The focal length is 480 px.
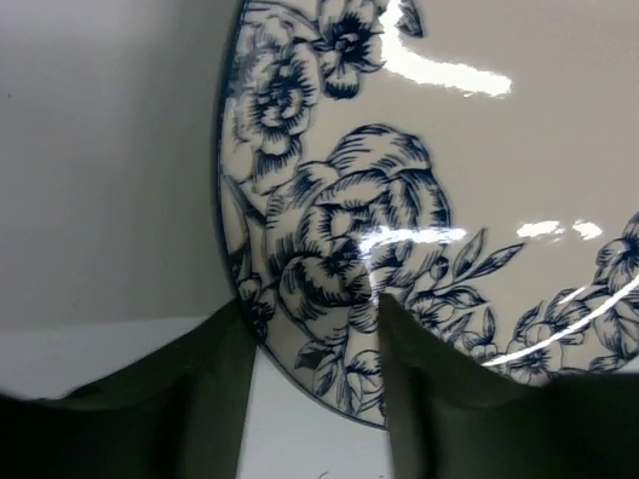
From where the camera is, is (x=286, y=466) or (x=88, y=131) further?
(x=286, y=466)

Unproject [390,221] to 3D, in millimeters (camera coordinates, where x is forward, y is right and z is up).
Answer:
(135, 20, 5)

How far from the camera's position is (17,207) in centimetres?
11.6

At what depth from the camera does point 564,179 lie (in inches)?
5.66

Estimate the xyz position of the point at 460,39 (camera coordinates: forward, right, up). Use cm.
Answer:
(11.1, 3.4, 4.8)

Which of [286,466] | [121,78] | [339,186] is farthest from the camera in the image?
[286,466]

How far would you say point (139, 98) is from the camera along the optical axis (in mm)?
111

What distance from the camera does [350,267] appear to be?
14.0cm

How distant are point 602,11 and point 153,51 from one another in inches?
4.31

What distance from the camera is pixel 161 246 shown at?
13.0cm

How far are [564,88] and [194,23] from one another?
0.10 meters

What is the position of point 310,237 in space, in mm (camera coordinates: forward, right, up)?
(132, -2, 0)

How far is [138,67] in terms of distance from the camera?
0.352ft

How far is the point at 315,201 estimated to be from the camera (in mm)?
128

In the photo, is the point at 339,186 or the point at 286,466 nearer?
the point at 339,186

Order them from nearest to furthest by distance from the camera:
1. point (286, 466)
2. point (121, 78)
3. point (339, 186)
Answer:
1. point (121, 78)
2. point (339, 186)
3. point (286, 466)

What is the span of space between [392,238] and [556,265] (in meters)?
0.07

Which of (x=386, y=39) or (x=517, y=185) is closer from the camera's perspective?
(x=386, y=39)

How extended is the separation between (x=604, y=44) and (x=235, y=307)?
0.392 ft

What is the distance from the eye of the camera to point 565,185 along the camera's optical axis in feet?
0.48

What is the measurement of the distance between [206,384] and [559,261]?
0.431 feet

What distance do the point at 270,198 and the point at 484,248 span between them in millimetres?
70

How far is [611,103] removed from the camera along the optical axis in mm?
132
